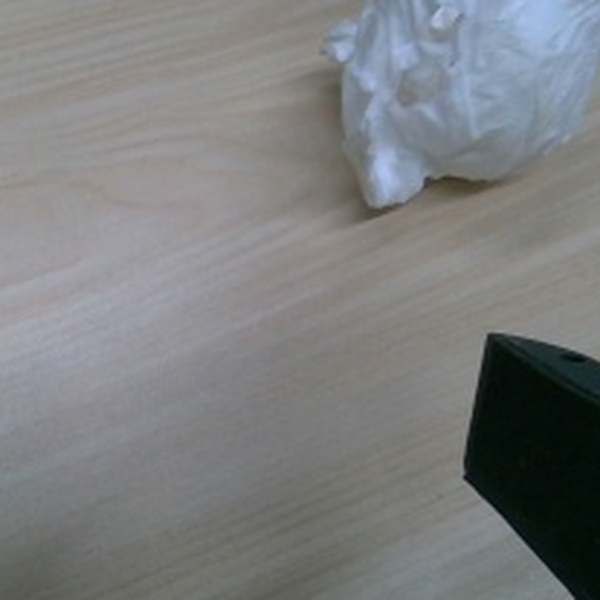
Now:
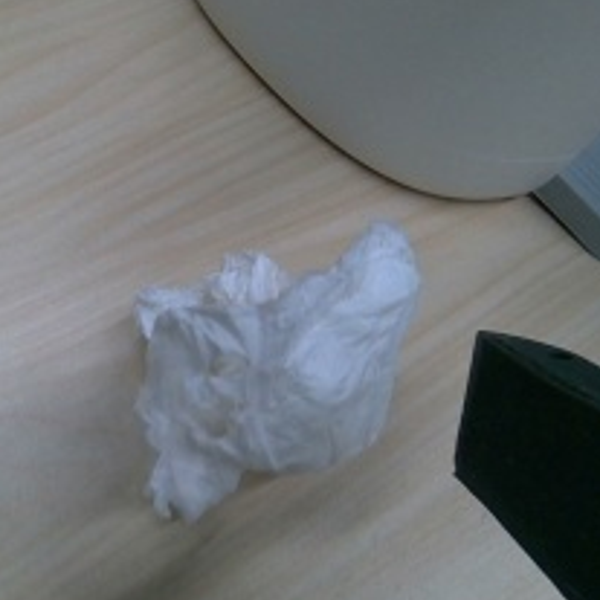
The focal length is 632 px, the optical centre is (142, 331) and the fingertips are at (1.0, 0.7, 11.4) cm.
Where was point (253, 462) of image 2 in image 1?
[452, 131]
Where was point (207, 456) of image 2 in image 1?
[400, 144]
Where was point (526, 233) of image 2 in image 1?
out of view
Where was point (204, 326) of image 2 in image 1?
out of view
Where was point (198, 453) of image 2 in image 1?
[394, 134]
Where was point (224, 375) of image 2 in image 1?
[435, 37]
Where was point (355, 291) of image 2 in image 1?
out of view
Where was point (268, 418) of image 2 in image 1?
[475, 78]
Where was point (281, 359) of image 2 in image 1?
[496, 11]
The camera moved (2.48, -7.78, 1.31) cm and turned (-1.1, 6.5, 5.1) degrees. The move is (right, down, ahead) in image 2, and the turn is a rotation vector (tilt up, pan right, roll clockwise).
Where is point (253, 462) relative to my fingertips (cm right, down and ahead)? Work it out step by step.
Match in image 1: (452, 131)
Lens distortion: small
Without the rotation = (452, 131) rotated by (1.1, -6.5, -5.1) degrees = (351, 104)
Disparity in y = 104 - 462 = -358 px
Pixels from centre = 104 - 331 = -227 px
Depth = (focal length * move down - pixels from centre * move ahead) / disparity = (632 * (-7.78) - (-227) * 1.31) / (-358) = (-4916.96 - (-297.37)) / (-358) = -4619.59 / (-358) = 12.9 cm
Right of the camera = (x - centre x) * depth / focal length = (253 - 142) * 12.9 / 632 = 2.3 cm
Down from the camera = (y - centre y) * depth / focal length = (462 - 331) * 12.9 / 632 = 2.7 cm
Offset = (right, down, depth) - fingertips = (2.3, 2.7, 12.9) - (1.0, 0.7, 11.4) = (1.3, 2.0, 1.5) cm
Between the fingers? no
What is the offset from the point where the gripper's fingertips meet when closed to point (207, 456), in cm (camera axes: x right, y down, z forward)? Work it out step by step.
Match in image 1: (400, 144)
Lens distortion: small
Without the rotation = (400, 144) rotated by (1.1, -6.5, -5.1) degrees = (304, 119)
Disparity in y = 119 - 456 = -337 px
Pixels from centre = 119 - 331 = -212 px
Depth = (focal length * move down - pixels from centre * move ahead) / disparity = (632 * (-7.78) - (-212) * 1.31) / (-337) = (-4916.96 - (-277.72)) / (-337) = -4639.24 / (-337) = 13.8 cm
Right of the camera = (x - centre x) * depth / focal length = (207 - 142) * 13.8 / 632 = 1.4 cm
Down from the camera = (y - centre y) * depth / focal length = (456 - 331) * 13.8 / 632 = 2.7 cm
Offset = (right, down, depth) - fingertips = (1.4, 2.7, 13.8) - (1.0, 0.7, 11.4) = (0.4, 2.0, 2.4) cm
Between the fingers? no
